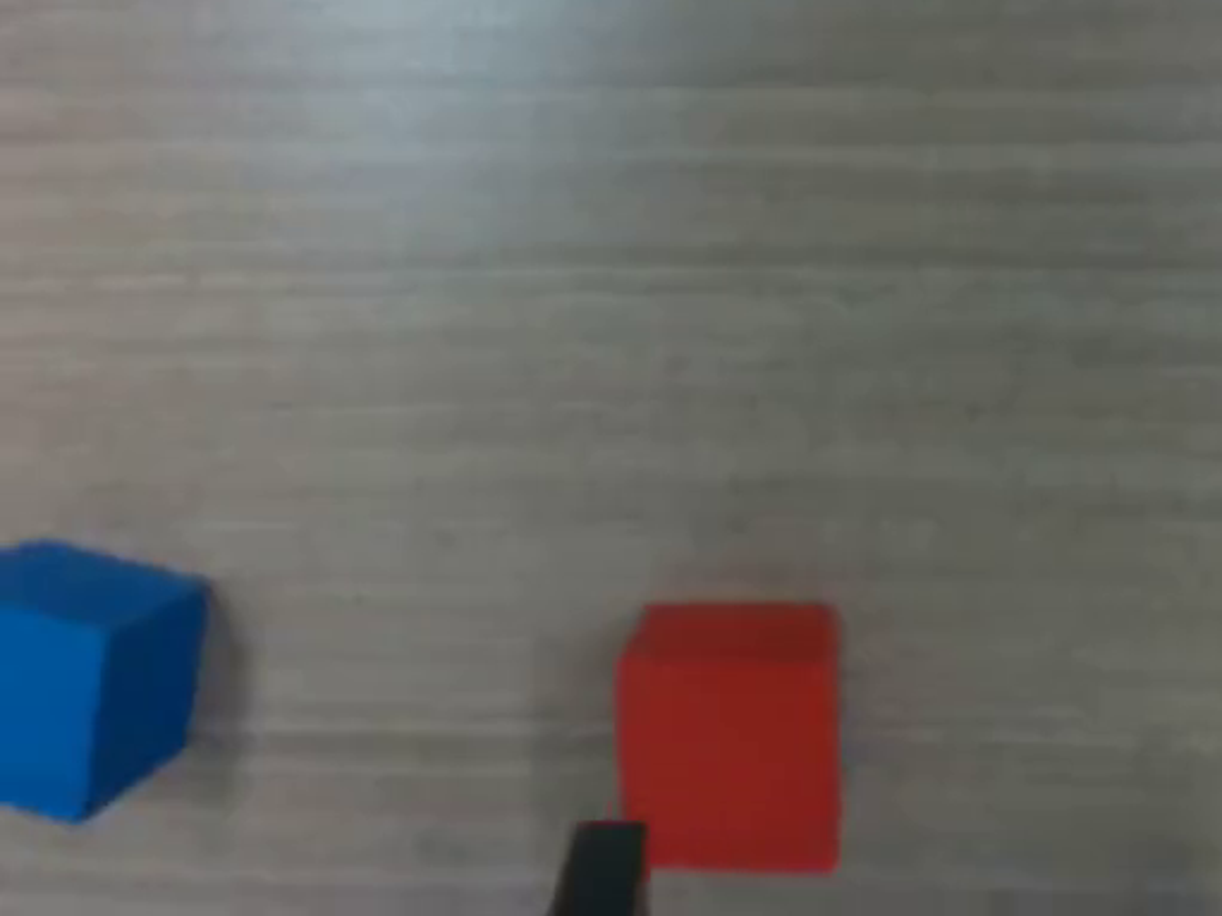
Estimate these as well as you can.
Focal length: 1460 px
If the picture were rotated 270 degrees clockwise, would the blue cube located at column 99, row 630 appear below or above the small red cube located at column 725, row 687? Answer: Below
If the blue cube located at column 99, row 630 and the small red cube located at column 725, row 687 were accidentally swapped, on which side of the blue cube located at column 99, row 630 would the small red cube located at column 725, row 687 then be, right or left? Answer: Left
